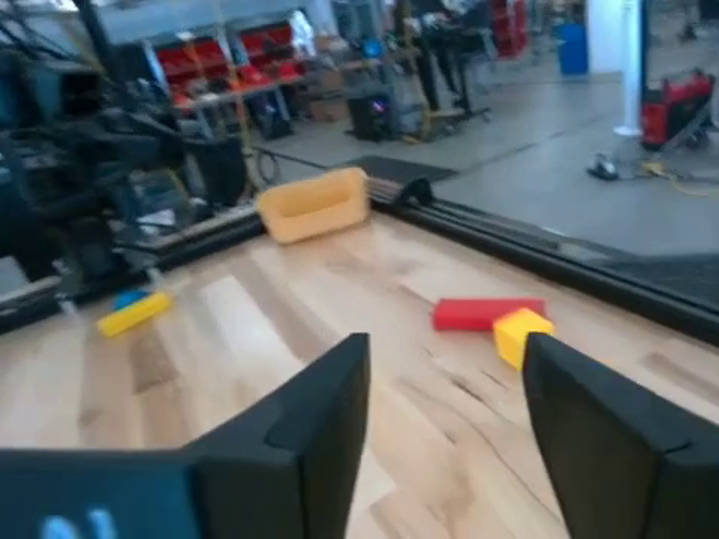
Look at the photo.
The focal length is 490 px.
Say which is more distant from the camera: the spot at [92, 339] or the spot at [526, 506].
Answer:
The spot at [92, 339].
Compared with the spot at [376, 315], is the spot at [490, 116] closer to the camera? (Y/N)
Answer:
N.
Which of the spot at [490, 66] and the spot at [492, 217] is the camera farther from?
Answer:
The spot at [490, 66].
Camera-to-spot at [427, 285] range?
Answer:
19.0 inches.
